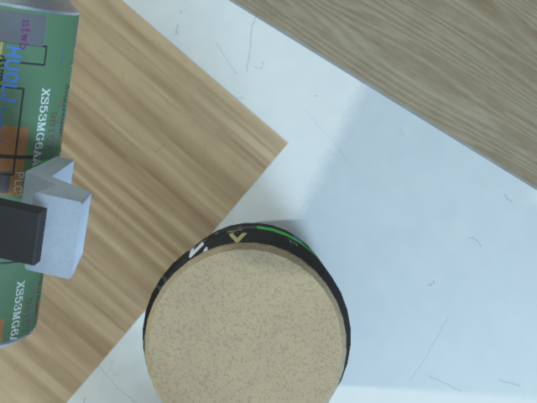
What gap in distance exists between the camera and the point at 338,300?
34.4 centimetres

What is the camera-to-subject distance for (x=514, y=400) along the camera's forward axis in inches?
18.07

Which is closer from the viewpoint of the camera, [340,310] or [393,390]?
[340,310]

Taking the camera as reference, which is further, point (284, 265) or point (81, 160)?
point (81, 160)

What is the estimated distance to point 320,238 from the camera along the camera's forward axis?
458 millimetres

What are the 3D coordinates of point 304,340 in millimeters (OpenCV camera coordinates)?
(14, 55, 326)

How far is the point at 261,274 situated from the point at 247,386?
45 mm

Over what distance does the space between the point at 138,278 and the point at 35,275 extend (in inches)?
5.53

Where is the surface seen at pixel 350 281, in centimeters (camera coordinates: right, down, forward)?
(4.5, 4.4, 45.8)

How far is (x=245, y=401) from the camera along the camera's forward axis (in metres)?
0.33

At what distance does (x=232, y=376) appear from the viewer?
0.33m

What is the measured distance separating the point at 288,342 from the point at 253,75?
0.18 m

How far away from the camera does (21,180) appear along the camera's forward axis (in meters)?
0.30

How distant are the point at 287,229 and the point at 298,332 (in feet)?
0.45

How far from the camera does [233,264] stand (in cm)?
32.6

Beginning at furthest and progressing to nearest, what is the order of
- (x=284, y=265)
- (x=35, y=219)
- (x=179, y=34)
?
(x=179, y=34) > (x=284, y=265) > (x=35, y=219)

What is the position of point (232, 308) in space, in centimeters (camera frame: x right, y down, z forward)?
(-1.4, 4.2, 32.6)

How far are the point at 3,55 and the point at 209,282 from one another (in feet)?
0.37

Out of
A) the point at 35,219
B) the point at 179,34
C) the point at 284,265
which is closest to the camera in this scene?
the point at 35,219

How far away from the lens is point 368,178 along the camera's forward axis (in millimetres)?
457

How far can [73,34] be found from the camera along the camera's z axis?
0.991 feet

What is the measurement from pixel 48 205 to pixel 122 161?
209mm
